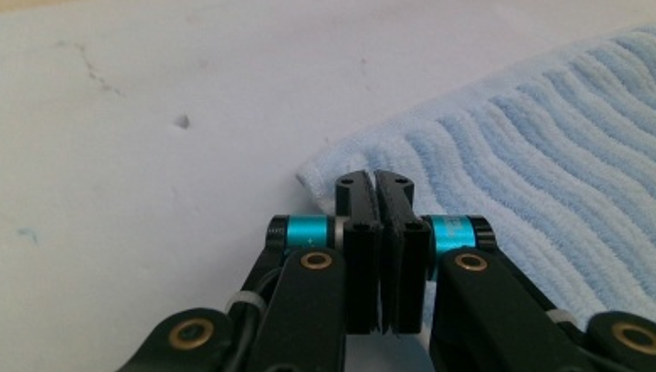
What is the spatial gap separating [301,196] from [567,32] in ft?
0.629

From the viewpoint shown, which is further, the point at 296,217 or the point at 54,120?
the point at 54,120

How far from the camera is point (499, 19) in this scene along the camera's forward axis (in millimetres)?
204

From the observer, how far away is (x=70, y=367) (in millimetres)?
92

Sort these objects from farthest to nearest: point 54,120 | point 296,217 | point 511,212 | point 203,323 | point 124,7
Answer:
point 124,7 > point 54,120 > point 511,212 > point 296,217 > point 203,323

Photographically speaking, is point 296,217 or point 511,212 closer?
point 296,217

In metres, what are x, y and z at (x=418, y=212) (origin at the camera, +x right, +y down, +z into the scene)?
(0.027, 0.008, 0.108)

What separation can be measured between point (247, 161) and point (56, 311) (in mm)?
70

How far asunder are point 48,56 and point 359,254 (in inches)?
6.13

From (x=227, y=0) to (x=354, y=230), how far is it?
15.9 cm

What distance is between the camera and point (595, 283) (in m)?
0.099

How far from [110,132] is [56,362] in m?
0.076

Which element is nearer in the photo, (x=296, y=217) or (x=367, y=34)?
(x=296, y=217)

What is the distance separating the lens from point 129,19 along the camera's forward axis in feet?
0.552

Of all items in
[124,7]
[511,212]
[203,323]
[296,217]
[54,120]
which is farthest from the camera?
[124,7]

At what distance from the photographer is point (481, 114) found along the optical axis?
5.60 inches

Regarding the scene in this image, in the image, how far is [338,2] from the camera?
0.640 feet

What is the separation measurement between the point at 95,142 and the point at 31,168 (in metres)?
0.020

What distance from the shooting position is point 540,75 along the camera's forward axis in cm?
16.3

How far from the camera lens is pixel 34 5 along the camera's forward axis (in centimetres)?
16.6

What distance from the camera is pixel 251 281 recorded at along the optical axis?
7.2cm

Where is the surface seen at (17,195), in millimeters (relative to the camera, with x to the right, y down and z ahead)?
(-97, 3, 116)

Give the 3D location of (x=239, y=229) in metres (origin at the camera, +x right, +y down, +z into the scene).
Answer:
(-0.028, 0.014, 0.118)
